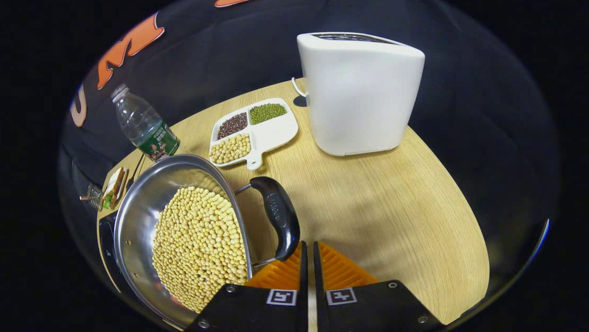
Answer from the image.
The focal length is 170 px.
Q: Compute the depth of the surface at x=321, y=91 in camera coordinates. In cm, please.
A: 13.7 centimetres
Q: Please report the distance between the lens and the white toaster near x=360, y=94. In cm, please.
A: 13.0 centimetres
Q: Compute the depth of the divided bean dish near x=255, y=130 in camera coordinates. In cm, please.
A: 24.9 centimetres
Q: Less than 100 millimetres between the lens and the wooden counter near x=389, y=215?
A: No
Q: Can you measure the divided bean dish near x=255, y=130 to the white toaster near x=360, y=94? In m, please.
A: 0.164 metres
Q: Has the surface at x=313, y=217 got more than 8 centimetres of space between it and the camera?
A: Yes
